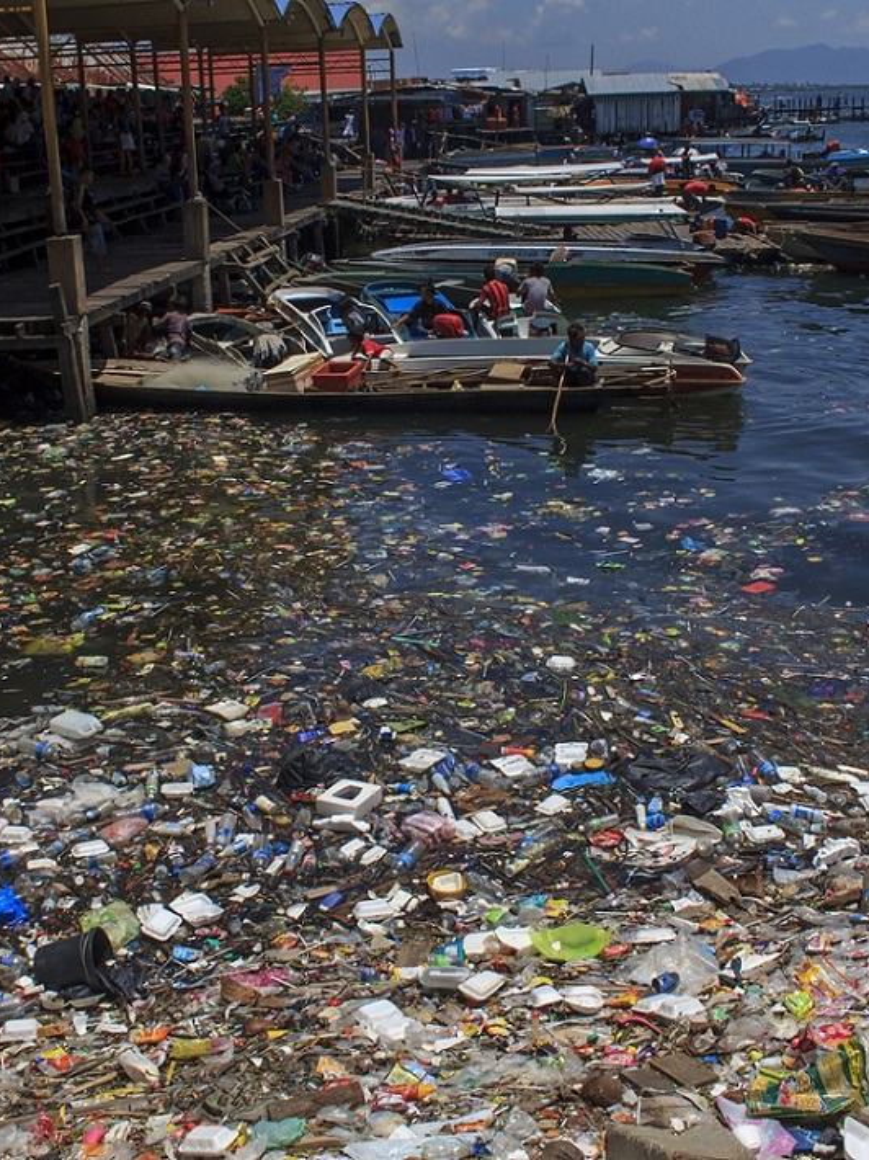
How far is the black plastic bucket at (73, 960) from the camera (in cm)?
589.8
